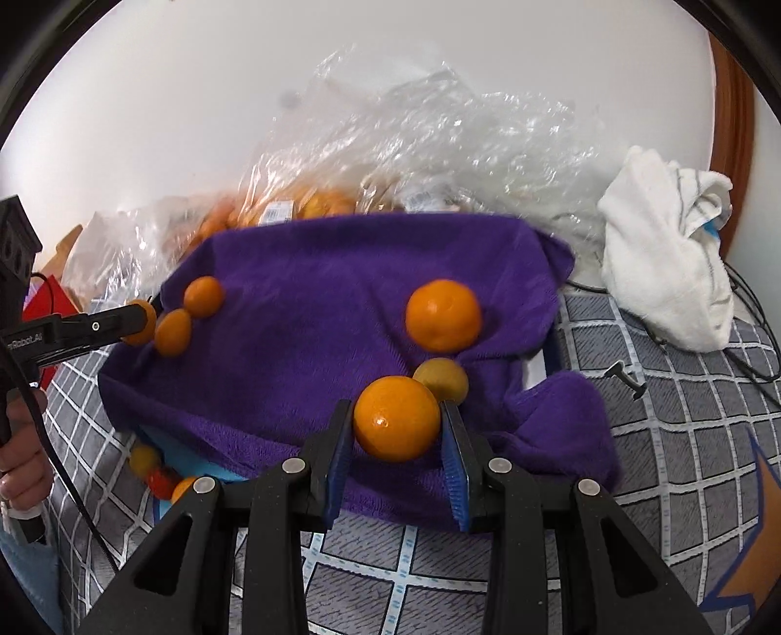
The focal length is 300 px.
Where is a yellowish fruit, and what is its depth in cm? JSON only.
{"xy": [442, 380], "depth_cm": 13.8}
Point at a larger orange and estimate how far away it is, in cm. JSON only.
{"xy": [443, 315], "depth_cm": 15.3}
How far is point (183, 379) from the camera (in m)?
0.18
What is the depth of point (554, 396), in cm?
11.6
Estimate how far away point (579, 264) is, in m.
0.22
